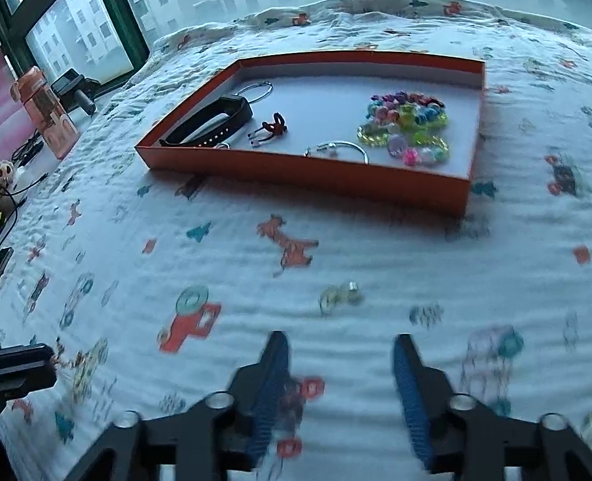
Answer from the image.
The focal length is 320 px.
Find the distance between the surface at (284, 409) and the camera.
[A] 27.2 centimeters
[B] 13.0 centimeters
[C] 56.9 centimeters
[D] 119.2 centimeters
[B] 13.0 centimeters

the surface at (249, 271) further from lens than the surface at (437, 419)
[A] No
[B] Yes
[B] Yes

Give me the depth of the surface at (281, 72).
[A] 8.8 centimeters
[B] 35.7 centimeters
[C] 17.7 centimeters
[B] 35.7 centimeters

